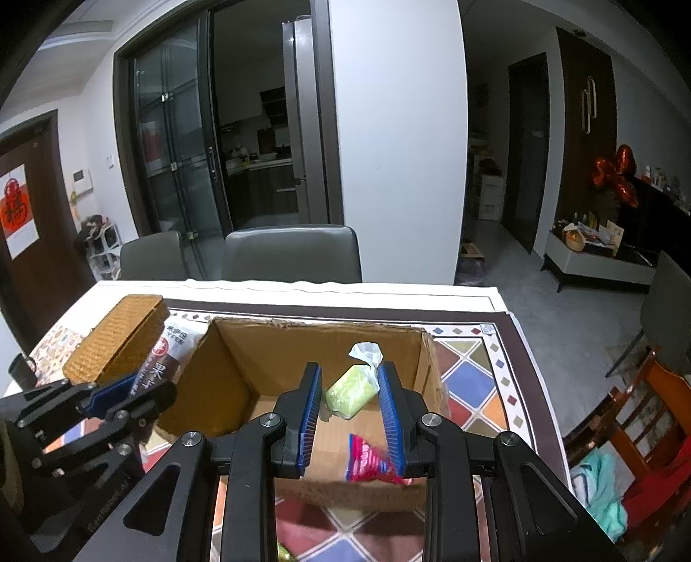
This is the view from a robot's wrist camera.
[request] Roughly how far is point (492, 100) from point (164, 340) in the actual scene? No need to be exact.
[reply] 3.9 m.
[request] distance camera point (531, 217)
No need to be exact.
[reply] 2.1 m.
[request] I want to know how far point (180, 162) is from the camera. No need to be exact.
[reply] 1.3 m.
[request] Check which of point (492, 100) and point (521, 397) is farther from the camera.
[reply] Point (492, 100).
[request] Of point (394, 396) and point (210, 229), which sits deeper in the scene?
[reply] Point (210, 229).
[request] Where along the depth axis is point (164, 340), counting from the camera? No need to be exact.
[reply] 0.2 m.
